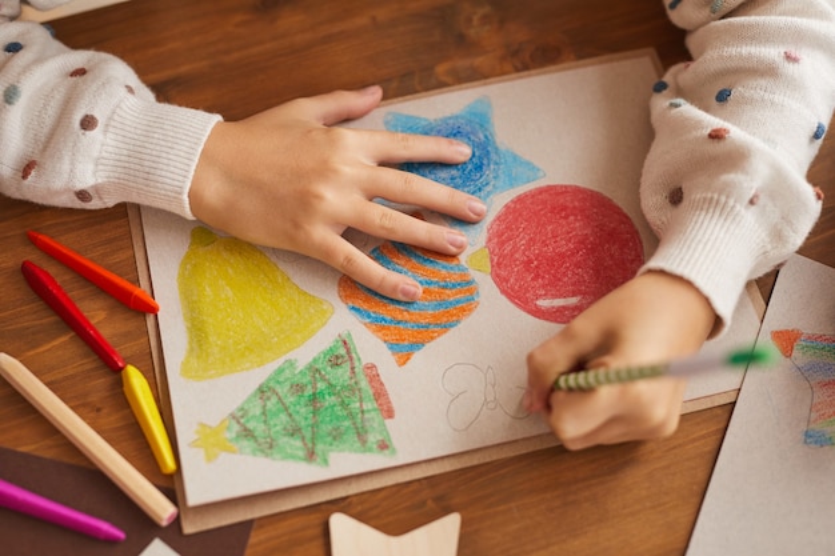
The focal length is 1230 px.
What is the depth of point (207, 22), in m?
0.73
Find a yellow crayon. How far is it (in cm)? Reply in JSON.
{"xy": [148, 418], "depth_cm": 62.1}
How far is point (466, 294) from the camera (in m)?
0.65
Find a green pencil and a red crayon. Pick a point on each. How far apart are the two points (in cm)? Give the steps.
Green pencil: pixel (666, 368), depth: about 52.5 cm
Red crayon: pixel (96, 274), depth: about 65.6 cm
Offset in the image plane: about 27.9 cm
Depth offset = 65.6 - 52.5 = 13.1 cm
Total distance = sqrt(offset in the image plane^2 + depth offset^2) = sqrt(27.9^2 + 13.1^2) = 30.8 cm
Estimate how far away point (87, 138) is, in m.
0.65
